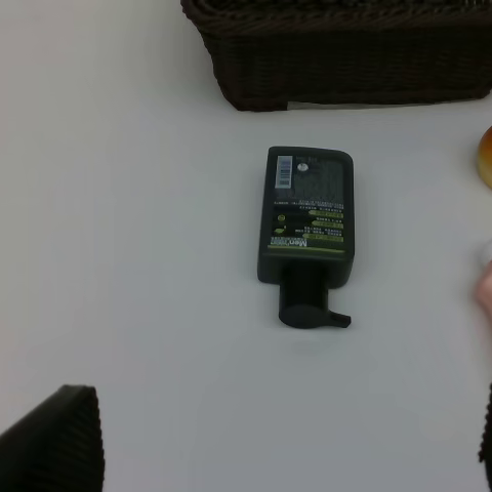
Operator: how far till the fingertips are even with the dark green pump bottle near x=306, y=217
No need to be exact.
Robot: Roughly 29 cm ahead of the tips.
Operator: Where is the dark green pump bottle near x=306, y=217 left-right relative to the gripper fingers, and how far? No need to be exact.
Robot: I'd say 2 cm to the right.
